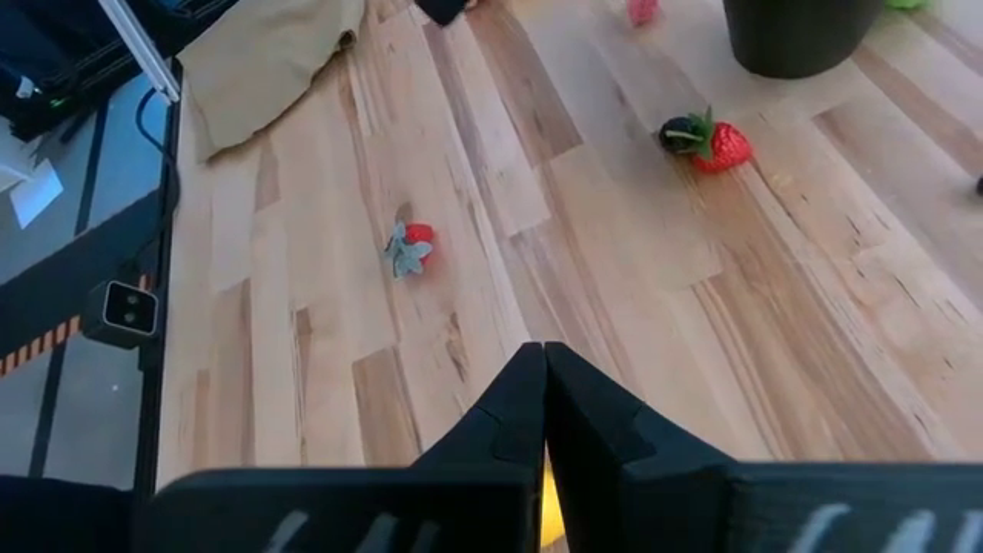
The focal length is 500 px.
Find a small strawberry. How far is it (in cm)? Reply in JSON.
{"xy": [407, 252], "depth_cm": 35.7}
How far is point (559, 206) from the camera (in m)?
0.357
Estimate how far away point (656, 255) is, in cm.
31.7
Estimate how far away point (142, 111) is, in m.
0.618
